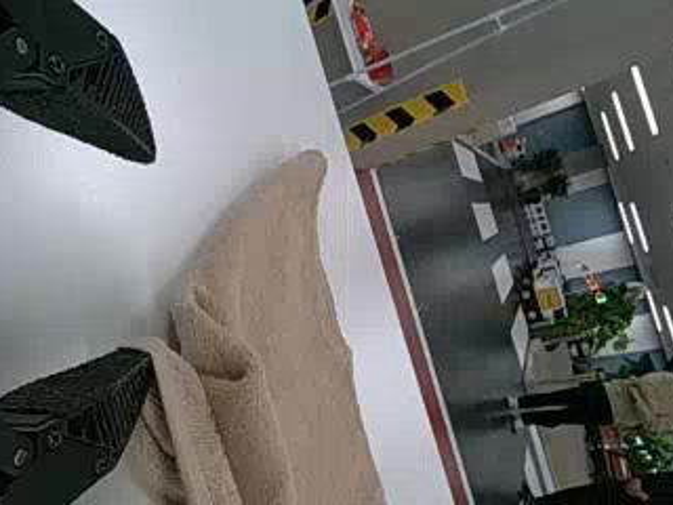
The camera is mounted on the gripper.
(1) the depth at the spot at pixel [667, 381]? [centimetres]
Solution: 421.0 cm.
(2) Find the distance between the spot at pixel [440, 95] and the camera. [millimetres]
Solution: 1988 mm.
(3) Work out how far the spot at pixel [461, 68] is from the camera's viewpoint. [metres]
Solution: 1.922 m.
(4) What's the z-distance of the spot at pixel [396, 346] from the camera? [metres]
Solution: 0.531 m.
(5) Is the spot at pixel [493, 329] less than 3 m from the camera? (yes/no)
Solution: No.
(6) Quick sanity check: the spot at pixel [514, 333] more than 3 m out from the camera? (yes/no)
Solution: Yes.
